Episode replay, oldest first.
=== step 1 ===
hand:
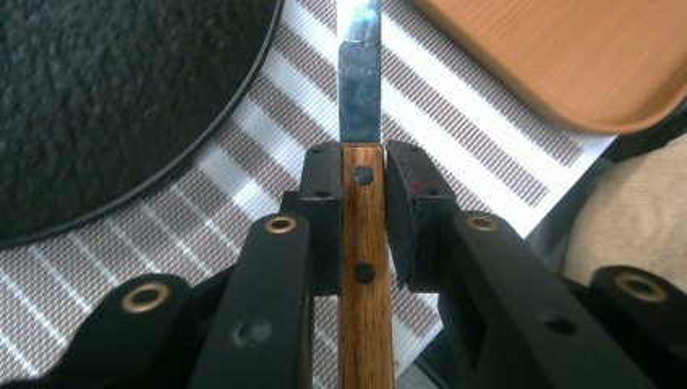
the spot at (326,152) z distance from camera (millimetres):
104
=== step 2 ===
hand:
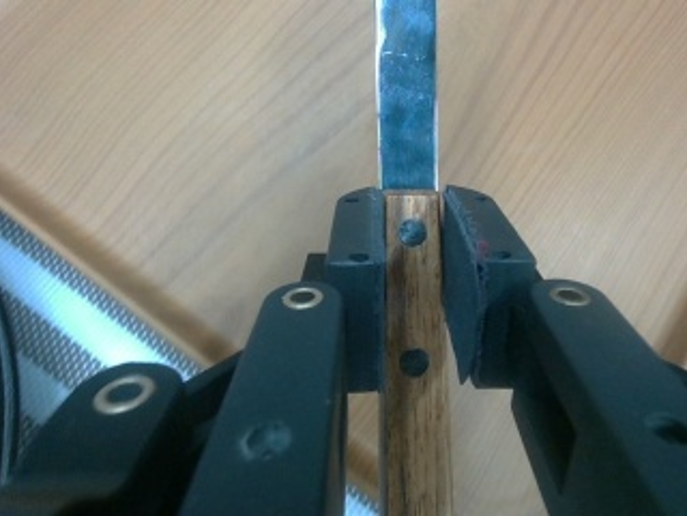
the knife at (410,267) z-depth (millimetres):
104
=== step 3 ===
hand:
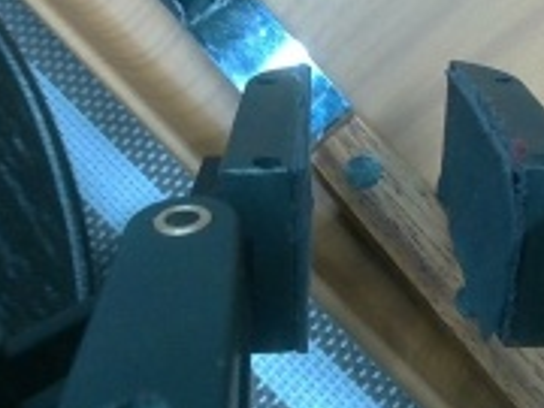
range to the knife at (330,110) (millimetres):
111
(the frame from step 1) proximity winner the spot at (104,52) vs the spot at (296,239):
spot at (296,239)
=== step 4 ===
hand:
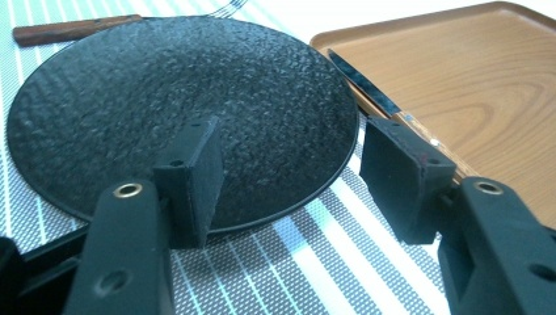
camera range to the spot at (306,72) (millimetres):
222
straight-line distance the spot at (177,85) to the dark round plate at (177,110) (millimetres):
24
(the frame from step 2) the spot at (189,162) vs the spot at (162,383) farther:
spot at (189,162)
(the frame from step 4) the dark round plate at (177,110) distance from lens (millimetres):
196
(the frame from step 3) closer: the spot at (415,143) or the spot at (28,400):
spot at (28,400)
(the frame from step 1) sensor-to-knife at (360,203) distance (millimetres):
104
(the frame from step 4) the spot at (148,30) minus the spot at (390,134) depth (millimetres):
130
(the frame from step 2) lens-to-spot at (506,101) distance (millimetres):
192
